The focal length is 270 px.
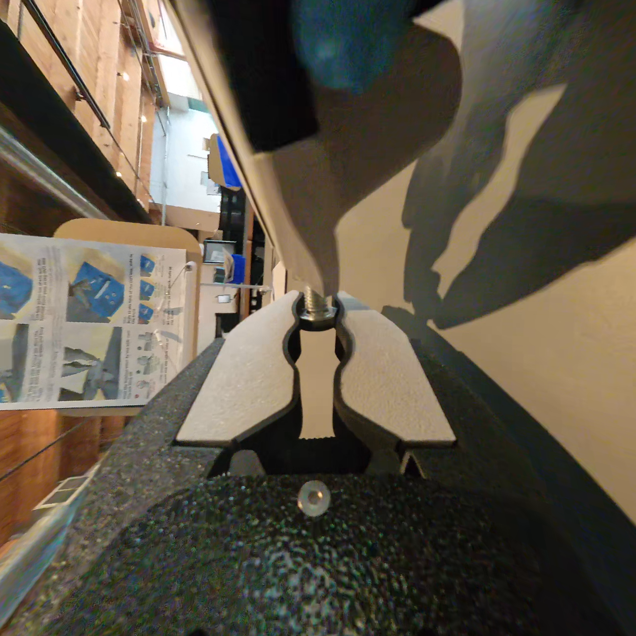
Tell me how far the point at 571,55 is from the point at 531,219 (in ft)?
0.138

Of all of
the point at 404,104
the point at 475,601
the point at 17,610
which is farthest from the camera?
the point at 17,610

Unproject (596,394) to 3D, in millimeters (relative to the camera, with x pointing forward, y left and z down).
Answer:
(63, -66, 18)

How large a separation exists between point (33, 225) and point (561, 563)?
4864 millimetres

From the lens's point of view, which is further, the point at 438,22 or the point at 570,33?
the point at 438,22

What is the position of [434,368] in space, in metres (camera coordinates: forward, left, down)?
(0.082, -0.036, 0.016)

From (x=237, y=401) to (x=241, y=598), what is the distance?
39mm

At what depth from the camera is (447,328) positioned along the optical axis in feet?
0.351

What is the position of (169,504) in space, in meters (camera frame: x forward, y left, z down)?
(0.048, 0.027, 0.034)

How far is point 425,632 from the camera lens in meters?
0.036

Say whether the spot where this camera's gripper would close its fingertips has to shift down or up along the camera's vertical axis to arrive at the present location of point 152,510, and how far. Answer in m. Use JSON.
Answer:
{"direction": "down", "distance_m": 0.046}

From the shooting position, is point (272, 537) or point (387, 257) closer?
point (272, 537)

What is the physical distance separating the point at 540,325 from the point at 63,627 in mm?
112

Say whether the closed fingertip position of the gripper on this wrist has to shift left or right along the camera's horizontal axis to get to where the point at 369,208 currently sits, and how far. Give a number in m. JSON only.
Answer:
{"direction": "right", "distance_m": 0.034}

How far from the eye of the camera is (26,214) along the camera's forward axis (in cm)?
311.2

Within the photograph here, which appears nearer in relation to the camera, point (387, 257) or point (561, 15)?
point (561, 15)

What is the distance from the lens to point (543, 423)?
2.87 inches

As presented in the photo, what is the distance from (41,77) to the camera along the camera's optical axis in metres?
2.276

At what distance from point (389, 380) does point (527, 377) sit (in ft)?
0.131

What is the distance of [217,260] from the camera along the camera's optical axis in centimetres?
264.8

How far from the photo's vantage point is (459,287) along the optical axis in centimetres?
10.2

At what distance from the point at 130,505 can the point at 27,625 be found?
0.016 m

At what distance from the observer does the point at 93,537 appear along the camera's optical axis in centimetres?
4.7

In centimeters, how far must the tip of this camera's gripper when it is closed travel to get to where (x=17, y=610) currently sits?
572.9

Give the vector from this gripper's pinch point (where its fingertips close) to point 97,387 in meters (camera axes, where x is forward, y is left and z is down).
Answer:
(0.315, 0.377, 0.130)

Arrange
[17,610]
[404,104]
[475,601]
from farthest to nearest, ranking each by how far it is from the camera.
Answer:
1. [17,610]
2. [404,104]
3. [475,601]

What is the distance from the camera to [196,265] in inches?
19.48
